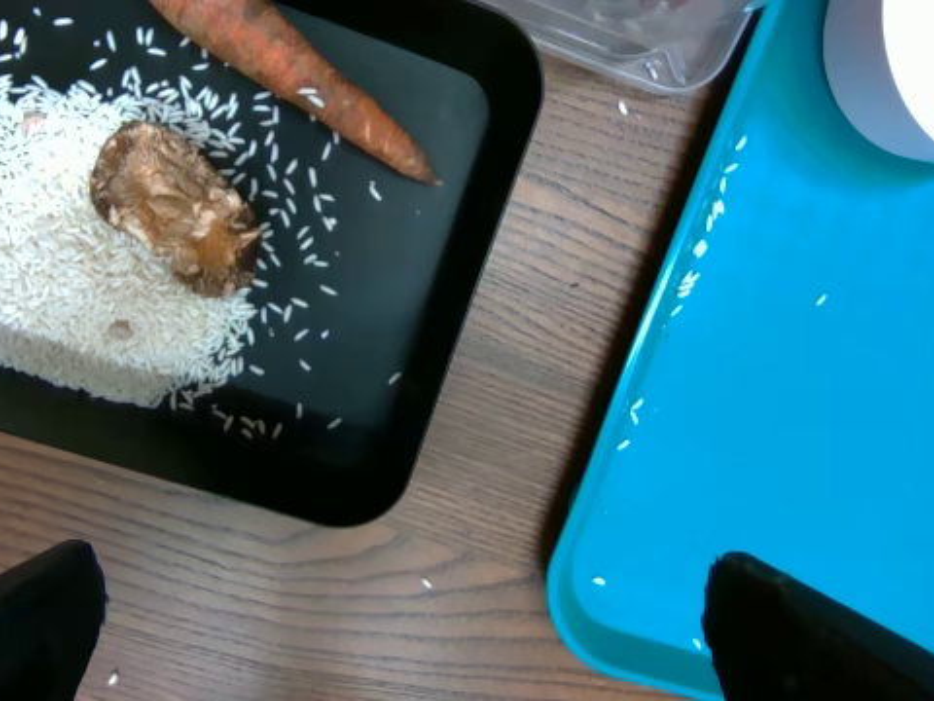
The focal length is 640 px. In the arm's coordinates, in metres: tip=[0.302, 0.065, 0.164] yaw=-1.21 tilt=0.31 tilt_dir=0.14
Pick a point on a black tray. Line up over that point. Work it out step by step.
Black tray: at (436, 55)
Spot straight below the gripper: (374, 372)
Error right in the picture ≈ 0.023 m
Error up in the picture ≈ 0.123 m
Picture right, in the arm's axes = (cos(yaw), sin(yaw)) = (cos(-1.21), sin(-1.21)) = (0.353, -0.936)
Picture up, in the arm's axes = (-sin(yaw), cos(yaw)) = (0.936, 0.353)
Move = error right · picture right + error up · picture up = 0.023 · (0.353, -0.936) + 0.123 · (0.936, 0.353) = (0.123, 0.022) m
Goal = tip + move = (0.302, 0.065) + (0.123, 0.022) = (0.425, 0.087) m
Distance to move = √(0.123² + 0.022²) = 0.125 m
Lined up to begin with (within 0.02 m)? 0.125 ≥ 0.02, so no
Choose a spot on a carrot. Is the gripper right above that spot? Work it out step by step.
Carrot: at (238, 28)
Spot straight below the gripper: (374, 372)
Error right in the picture ≈ -0.048 m
Error up in the picture ≈ 0.124 m
Picture right, in the arm's axes = (cos(yaw), sin(yaw)) = (cos(-1.21), sin(-1.21)) = (0.353, -0.936)
Picture up, in the arm's axes = (-sin(yaw), cos(yaw)) = (0.936, 0.353)
Move = error right · picture right + error up · picture up = -0.048 · (0.353, -0.936) + 0.124 · (0.936, 0.353) = (0.099, 0.089) m
Goal = tip + move = (0.302, 0.065) + (0.099, 0.089) = (0.401, 0.154) m
Distance to move = √(0.099² + 0.089²) = 0.133 m
Lined up (within 0.02 m)? 0.133 ≥ 0.02, so no
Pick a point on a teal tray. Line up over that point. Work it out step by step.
Teal tray: at (814, 444)
Spot straight below the gripper: (374, 372)
Error right in the picture ≈ 0.198 m
Error up in the picture ≈ -0.033 m
Picture right, in the arm's axes = (cos(yaw), sin(yaw)) = (cos(-1.21), sin(-1.21)) = (0.353, -0.936)
Picture up, in the arm's axes = (-sin(yaw), cos(yaw)) = (0.936, 0.353)
Move = error right · picture right + error up · picture up = 0.198 · (0.353, -0.936) + (-0.033) · (0.936, 0.353) = (0.039, -0.197) m
Goal = tip + move = (0.302, 0.065) + (0.039, -0.197) = (0.341, -0.132) m
Distance to move = √(0.039² + (-0.197)²) = 0.201 m
Lined up to begin with (within 0.02 m)? 0.201 ≥ 0.02, so no
